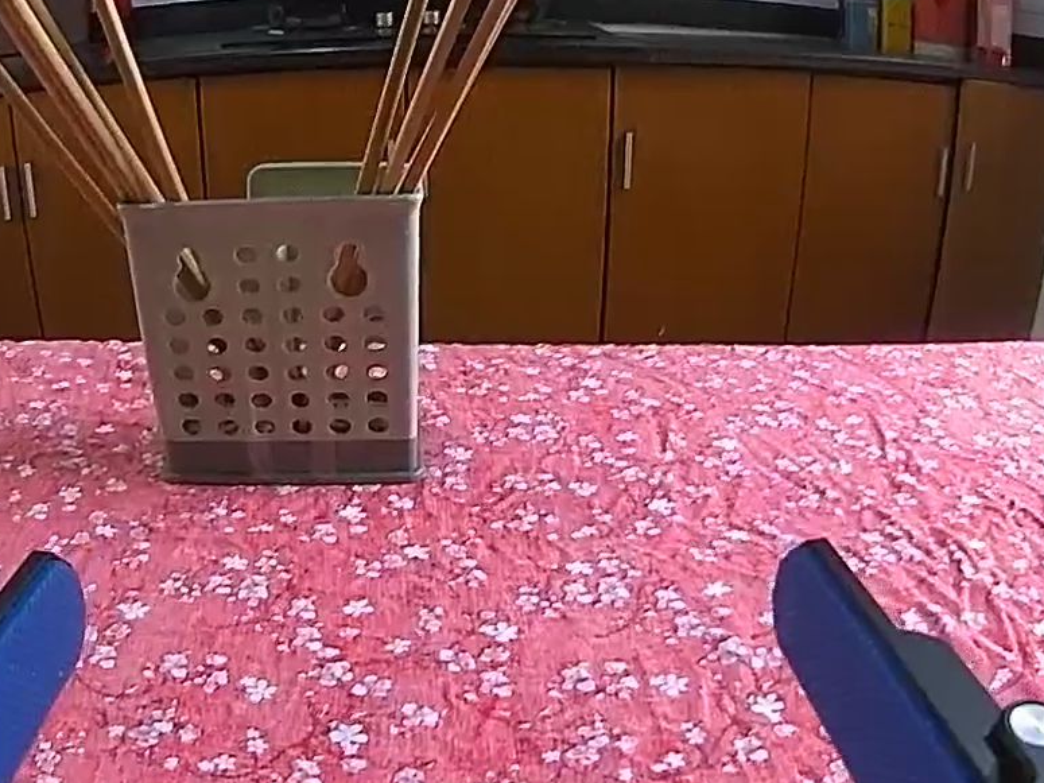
Judging by the image, how wide do you think the grey perforated utensil holder located at (279, 372) is?
a. 0.126 m b. 0.069 m
a

